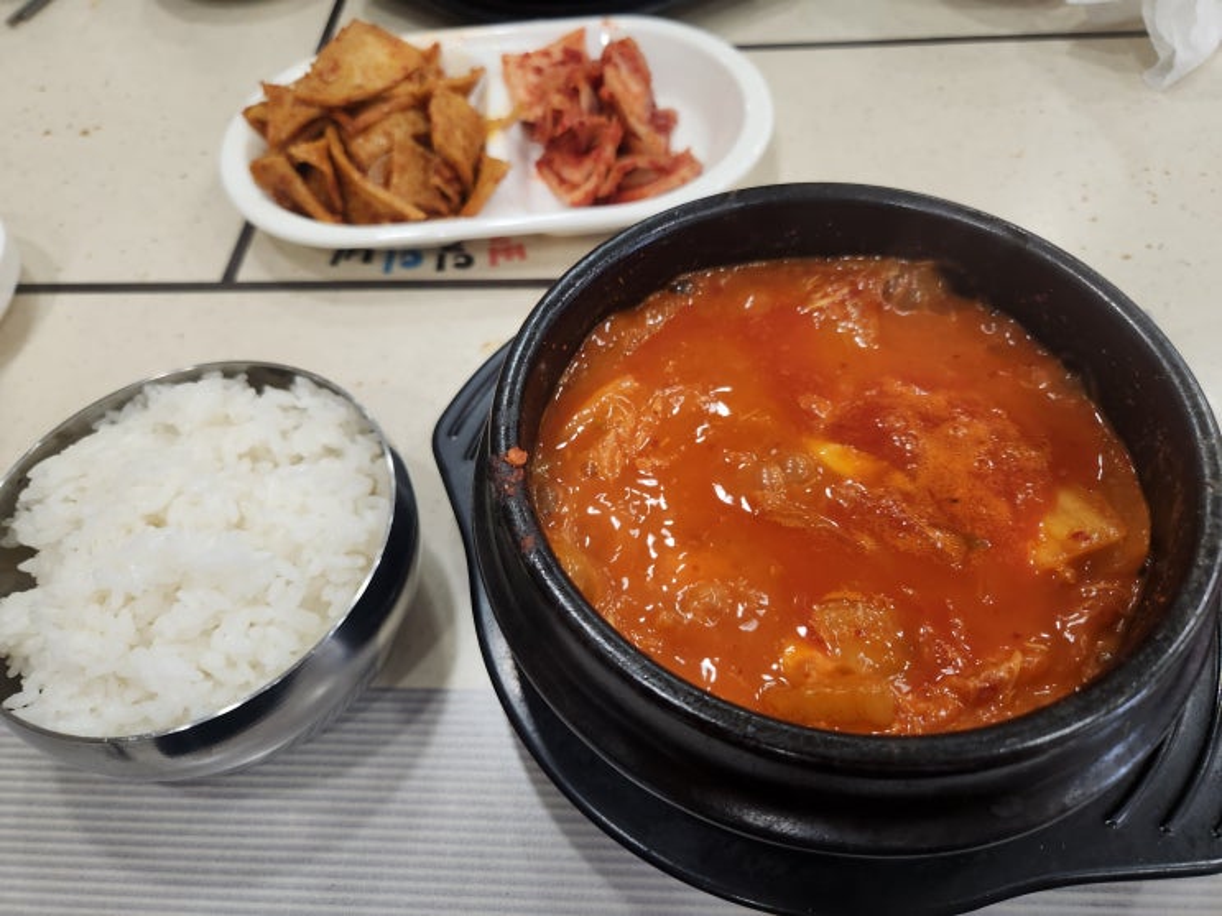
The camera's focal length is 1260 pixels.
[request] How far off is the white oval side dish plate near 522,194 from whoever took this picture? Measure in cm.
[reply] 39.7
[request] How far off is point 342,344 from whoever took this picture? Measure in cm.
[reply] 36.1
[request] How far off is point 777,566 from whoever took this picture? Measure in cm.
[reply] 24.7
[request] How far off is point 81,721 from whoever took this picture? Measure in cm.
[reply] 26.1
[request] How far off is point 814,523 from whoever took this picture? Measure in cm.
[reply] 25.3
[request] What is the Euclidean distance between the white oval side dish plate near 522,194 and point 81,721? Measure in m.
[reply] 0.209
